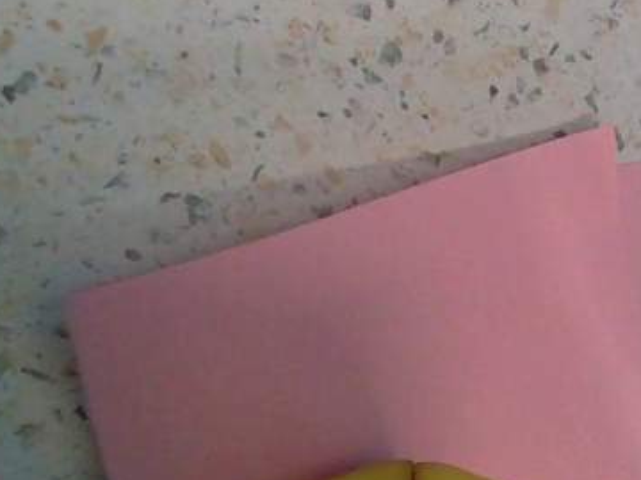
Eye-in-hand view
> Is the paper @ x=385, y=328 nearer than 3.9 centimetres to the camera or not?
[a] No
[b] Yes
a
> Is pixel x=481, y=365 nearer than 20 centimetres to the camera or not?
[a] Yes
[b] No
a
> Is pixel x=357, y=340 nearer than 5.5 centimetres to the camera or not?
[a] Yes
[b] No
b
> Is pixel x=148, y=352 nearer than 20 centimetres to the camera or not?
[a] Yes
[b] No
a
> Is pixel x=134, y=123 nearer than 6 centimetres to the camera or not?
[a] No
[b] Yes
a
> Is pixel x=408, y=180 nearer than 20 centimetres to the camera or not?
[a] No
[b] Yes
b
